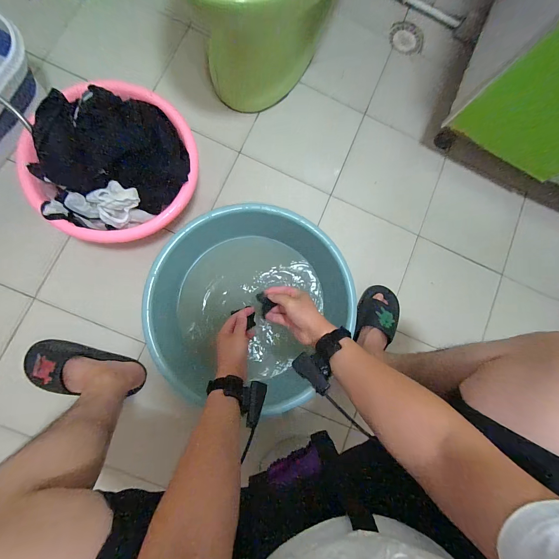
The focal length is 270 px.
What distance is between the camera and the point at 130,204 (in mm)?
586

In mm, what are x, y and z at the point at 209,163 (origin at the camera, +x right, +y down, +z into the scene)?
(-195, -323, 763)

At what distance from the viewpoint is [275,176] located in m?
0.84

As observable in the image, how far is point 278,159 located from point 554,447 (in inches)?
32.94

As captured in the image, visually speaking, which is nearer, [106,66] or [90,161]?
[90,161]

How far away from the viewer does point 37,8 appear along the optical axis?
77.4 cm

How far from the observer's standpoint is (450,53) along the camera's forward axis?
3.091 feet

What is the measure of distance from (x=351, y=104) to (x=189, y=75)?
1.631 ft

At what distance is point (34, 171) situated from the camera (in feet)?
2.01

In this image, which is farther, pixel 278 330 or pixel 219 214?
pixel 278 330

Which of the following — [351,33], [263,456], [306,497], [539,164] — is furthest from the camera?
[351,33]

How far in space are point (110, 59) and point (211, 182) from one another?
2.009ft

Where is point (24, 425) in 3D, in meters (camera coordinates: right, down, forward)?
(-0.639, 0.366, 0.688)

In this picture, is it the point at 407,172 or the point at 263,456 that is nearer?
the point at 263,456

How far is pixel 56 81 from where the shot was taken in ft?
2.51

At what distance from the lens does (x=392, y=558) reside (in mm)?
227

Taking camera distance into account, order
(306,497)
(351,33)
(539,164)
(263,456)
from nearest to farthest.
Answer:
(306,497)
(263,456)
(539,164)
(351,33)

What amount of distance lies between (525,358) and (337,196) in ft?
2.06

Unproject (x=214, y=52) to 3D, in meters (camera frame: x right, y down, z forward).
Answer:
(-0.176, -0.613, 0.743)

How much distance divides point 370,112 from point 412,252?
46.9cm

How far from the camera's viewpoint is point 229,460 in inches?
13.75

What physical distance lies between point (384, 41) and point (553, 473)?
119.7 cm

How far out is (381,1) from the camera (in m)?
0.94
